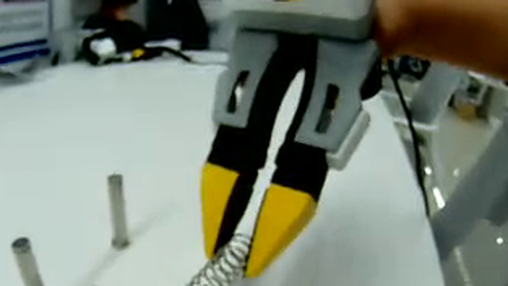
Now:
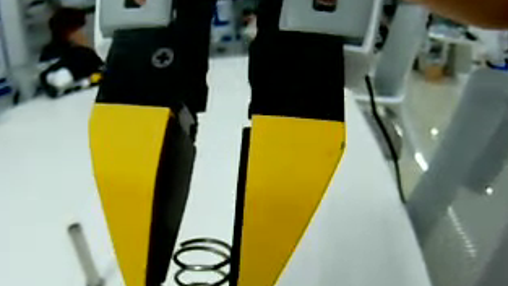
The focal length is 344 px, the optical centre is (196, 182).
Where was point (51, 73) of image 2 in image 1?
[94, 41]
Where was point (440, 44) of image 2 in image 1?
[479, 85]
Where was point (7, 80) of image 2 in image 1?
[47, 41]
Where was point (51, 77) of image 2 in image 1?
[94, 44]
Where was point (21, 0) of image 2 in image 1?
out of view
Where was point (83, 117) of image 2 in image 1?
[123, 87]
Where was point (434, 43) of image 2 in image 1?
[473, 82]
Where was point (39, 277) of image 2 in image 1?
[66, 225]
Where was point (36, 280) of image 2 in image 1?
[62, 227]
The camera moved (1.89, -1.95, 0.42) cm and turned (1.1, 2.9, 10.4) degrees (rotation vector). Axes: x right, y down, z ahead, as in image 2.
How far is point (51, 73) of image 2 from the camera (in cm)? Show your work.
Match in image 1: (94, 41)
Lens distortion: too large to triangulate
Depth ≈ 116.1 cm
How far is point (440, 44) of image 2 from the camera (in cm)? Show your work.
Match in image 1: (479, 85)
Lens distortion: too large to triangulate
Depth ≈ 391.8 cm
